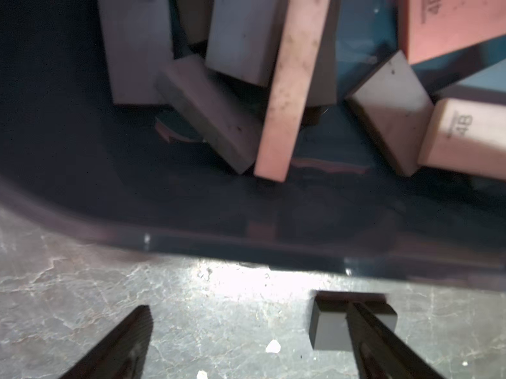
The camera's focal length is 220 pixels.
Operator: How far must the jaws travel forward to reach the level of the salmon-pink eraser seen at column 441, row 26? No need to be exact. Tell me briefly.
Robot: 39 mm along the approach axis.
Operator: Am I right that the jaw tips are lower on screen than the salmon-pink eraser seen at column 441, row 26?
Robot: Yes.
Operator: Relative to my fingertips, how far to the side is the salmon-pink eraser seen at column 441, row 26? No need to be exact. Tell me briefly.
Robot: 74 mm right.
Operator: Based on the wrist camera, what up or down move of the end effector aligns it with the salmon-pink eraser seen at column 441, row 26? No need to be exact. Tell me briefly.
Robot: Go 104 mm up.
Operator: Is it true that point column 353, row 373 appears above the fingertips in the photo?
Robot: No.
